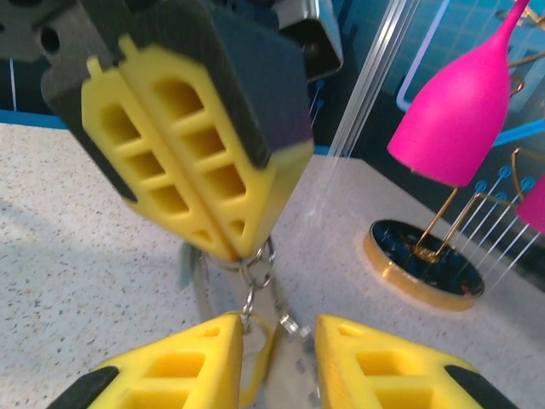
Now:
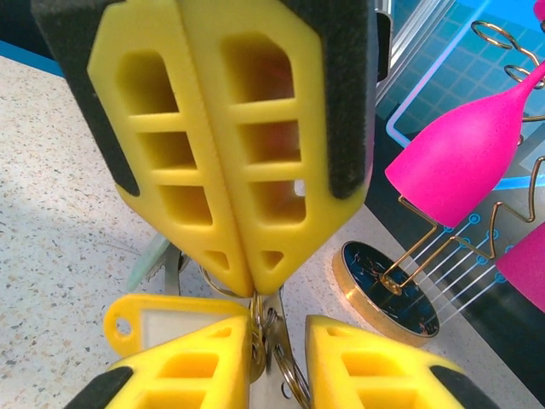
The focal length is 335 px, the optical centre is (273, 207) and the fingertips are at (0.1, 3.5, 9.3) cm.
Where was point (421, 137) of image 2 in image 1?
[414, 105]
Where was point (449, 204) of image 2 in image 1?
[453, 165]
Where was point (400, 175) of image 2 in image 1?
[402, 147]
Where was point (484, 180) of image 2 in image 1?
[483, 132]
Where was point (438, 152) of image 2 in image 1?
[431, 116]
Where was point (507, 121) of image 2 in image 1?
[492, 71]
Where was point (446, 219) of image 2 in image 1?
[455, 179]
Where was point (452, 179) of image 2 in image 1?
[450, 139]
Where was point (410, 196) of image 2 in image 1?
[416, 165]
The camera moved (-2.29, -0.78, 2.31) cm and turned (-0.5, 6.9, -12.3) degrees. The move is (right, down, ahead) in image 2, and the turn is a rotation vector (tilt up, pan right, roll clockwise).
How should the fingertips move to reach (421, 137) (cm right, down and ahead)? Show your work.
Match in image 1: (414, 105)
Lens distortion: small
With the camera's turn undone = (414, 105) rotated by (0.5, -6.9, 12.3) degrees = (387, 133)
Parallax in x = 387 - 421 = -34 px
Pixels from centre = 387 - 273 = 114 px
Depth = (focal length · move right - pixels from centre · move ahead) / parallax = (335 · (-2.29) - 114 · 2.31) / (-34) = (-767.15 - 263.34) / (-34) = -1030.49 / (-34) = 30.3 cm
Right of the camera = (x - centre x) · depth / focal length = (421 - 273) · 30.3 / 335 = 13.4 cm
Down from the camera = (y - centre y) · depth / focal length = (137 - 207) · 30.3 / 335 = -6.3 cm
Offset = (right, down, depth) - fingertips = (13.4, -6.3, 30.3) - (0.1, 3.5, 9.3) = (13.3, -9.8, 21.0) cm
Between the fingers? no
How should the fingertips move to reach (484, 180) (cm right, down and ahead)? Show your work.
Match in image 1: (483, 132)
Lens distortion: small
With the camera's turn undone = (483, 132) rotated by (0.5, -6.9, 12.3) degrees = (441, 173)
Parallax in x = 441 - 484 = -43 px
Pixels from centre = 441 - 273 = 168 px
Depth = (focal length · move right - pixels from centre · move ahead) / parallax = (335 · (-2.29) - 168 · 2.31) / (-43) = (-767.15 - 388.08) / (-43) = -1155.23 / (-43) = 26.9 cm
Right of the camera ≈ 17.2 cm
Down from the camera ≈ -2.3 cm
Offset = (right, down, depth) - fingertips = (17.2, -2.3, 26.9) - (0.1, 3.5, 9.3) = (17.1, -5.8, 17.6) cm
Between the fingers? no
